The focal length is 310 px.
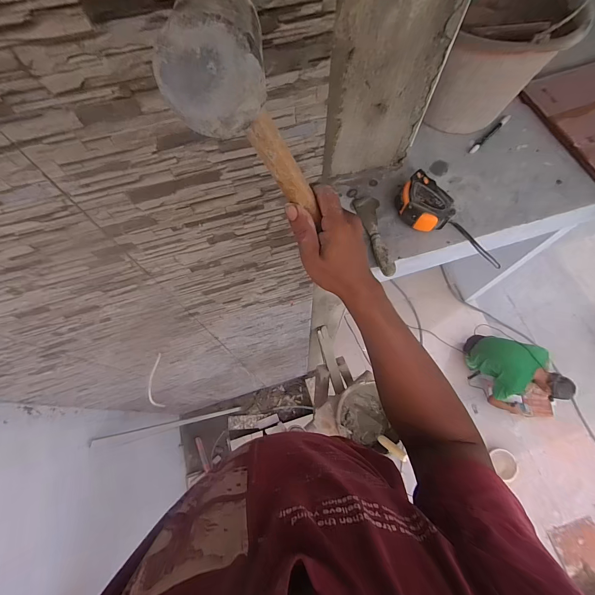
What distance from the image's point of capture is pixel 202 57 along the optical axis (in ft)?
0.586

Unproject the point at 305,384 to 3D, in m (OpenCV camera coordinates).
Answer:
(0.078, 0.806, 2.872)

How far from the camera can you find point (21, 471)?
1136mm

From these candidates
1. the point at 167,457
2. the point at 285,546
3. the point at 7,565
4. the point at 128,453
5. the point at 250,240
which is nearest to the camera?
the point at 285,546

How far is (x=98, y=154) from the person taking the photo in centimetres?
41.3

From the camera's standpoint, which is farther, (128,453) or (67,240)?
(128,453)

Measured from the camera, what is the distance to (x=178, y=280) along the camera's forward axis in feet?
2.481

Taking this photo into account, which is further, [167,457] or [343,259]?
[167,457]

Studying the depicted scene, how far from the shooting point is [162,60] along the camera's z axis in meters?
0.181

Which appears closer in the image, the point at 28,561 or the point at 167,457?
the point at 28,561

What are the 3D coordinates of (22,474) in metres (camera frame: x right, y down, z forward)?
(-1.004, 0.645, 1.136)

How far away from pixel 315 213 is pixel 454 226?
360mm

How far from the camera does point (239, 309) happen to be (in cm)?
103.3

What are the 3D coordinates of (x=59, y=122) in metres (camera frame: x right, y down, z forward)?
(-0.279, -0.205, 0.365)

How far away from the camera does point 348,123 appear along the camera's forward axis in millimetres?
497

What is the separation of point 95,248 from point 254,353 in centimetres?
109.0

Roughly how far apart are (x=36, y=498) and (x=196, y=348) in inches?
32.04

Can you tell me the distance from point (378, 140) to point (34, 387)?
4.170 feet

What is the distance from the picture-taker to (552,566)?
223mm

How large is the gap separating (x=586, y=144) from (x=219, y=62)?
31.15 inches

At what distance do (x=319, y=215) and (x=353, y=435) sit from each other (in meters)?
1.094

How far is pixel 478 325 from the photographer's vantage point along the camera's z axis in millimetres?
2503

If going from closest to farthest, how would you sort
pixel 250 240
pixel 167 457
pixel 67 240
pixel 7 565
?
pixel 67 240
pixel 250 240
pixel 7 565
pixel 167 457
